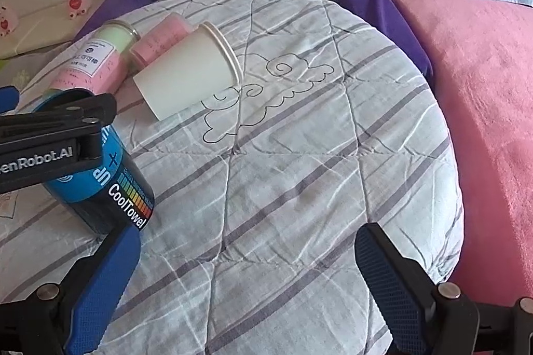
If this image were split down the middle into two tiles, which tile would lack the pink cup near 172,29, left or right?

Right.

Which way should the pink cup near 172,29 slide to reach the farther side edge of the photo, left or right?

Right.

